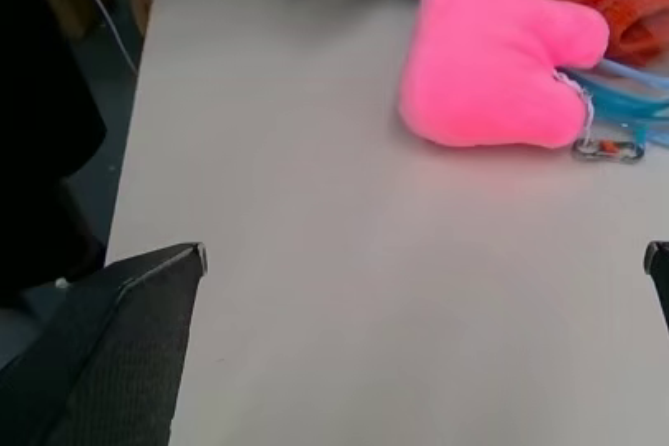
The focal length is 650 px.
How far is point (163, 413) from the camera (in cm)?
8.4
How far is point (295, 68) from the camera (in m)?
0.41
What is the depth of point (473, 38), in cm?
29.5
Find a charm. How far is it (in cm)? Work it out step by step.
Position in the image: (500, 61)
Edges: (413, 43), (568, 79)
Apparent span = √((568 − 413)² + (79 − 43)²) = 159 px
Actual span ≈ 7.6 cm
Distance = focal length × actual span ÷ apparent span = 650 × 7.6 ÷ 159 = 31.1 cm
